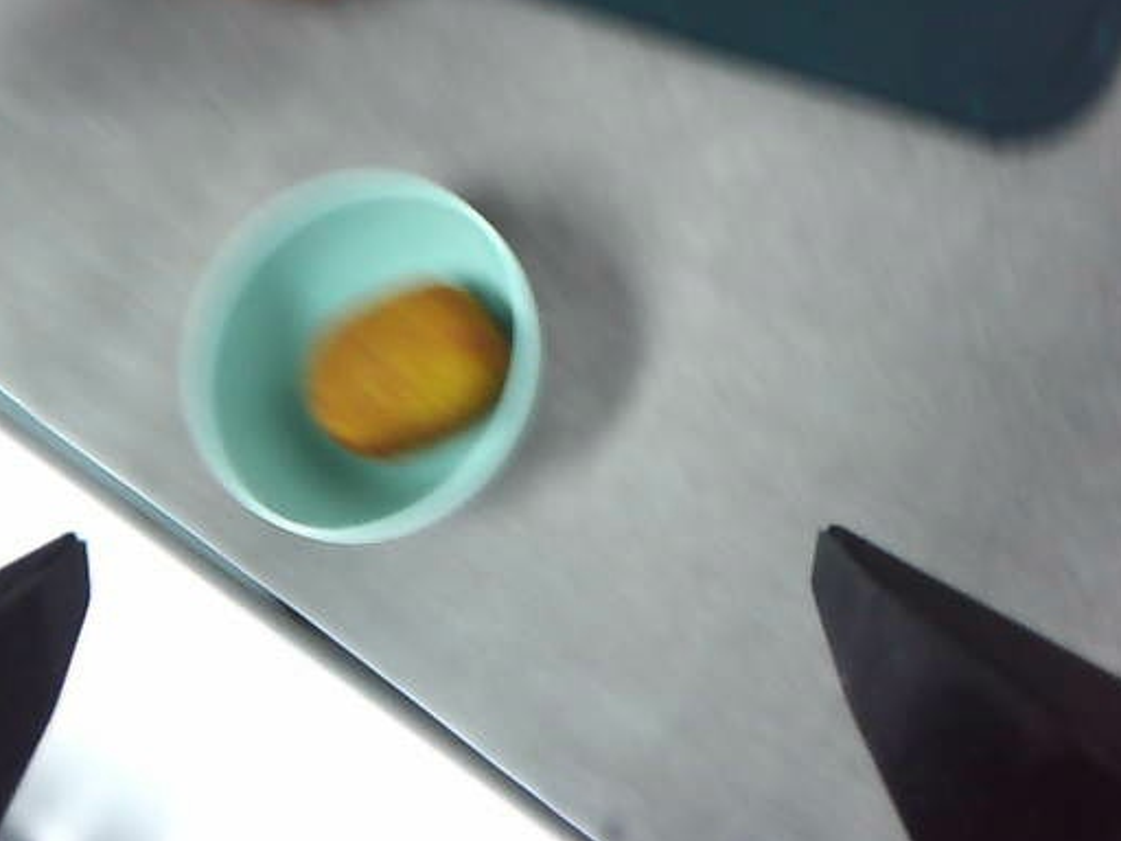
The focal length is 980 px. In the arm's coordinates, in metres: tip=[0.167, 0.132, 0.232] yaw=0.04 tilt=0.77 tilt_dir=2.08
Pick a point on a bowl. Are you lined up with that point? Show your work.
Bowl: pixel (241, 351)
Where the gripper would land if lowered vertically: (715, 604)
Gap right in the picture ~ -0.149 m
Gap up in the picture ~ 0.082 m
Picture right, in the arm's axes = (cos(yaw), sin(yaw)) = (cos(0.04), sin(0.04)) = (0.999, 0.040)
Picture up, in the arm's axes = (-sin(yaw), cos(yaw)) = (-0.040, 0.999)
Move = gap right * picture right + gap up * picture up = -0.149 * (0.999, 0.040) + 0.082 * (-0.040, 0.999) = (-0.152, 0.076) m
Goal = tip + move = (0.167, 0.132) + (-0.152, 0.076) = (0.015, 0.208) m
Length of the move = sqrt((-0.152)**2 + 0.076**2) = 0.170 m
Lined up (within 0.02 m)? 0.170 >= 0.02, so no
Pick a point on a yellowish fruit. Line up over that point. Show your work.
Yellowish fruit: pixel (408, 366)
Where the gripper would land if lowered vertically: (715, 604)
Gap right in the picture ~ -0.084 m
Gap up in the picture ~ 0.071 m
Picture right, in the arm's axes = (cos(yaw), sin(yaw)) = (cos(0.04), sin(0.04)) = (0.999, 0.040)
Picture up, in the arm's axes = (-sin(yaw), cos(yaw)) = (-0.040, 0.999)
Move = gap right * picture right + gap up * picture up = -0.084 * (0.999, 0.040) + 0.071 * (-0.040, 0.999) = (-0.087, 0.068) m
Goal = tip + move = (0.167, 0.132) + (-0.087, 0.068) = (0.080, 0.200) m
Length of the move = sqrt((-0.087)**2 + 0.068**2) = 0.110 m
Already lined up (within 0.02 m)? 0.110 >= 0.02, so no
